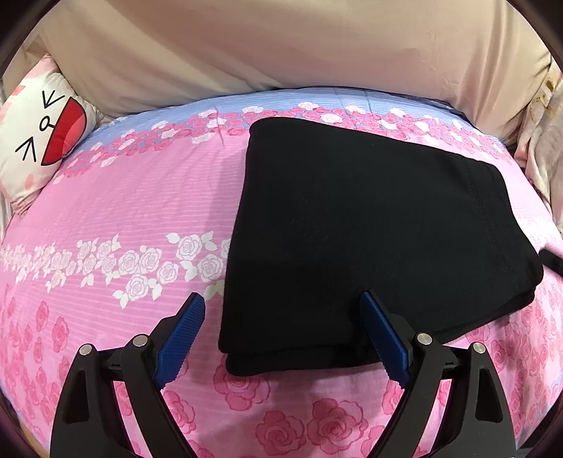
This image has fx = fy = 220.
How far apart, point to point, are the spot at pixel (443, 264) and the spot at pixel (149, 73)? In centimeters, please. Straight line: 55.9 centimeters.
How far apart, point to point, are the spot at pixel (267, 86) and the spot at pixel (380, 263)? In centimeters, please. Straight line: 42.6 centimeters.
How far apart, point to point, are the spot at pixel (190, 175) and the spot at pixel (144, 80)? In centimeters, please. Straight line: 33.9 centimeters.
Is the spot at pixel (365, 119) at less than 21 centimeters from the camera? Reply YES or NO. NO
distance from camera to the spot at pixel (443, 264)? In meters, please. About 0.118 meters.
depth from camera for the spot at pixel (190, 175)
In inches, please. About 9.0 inches from the camera.
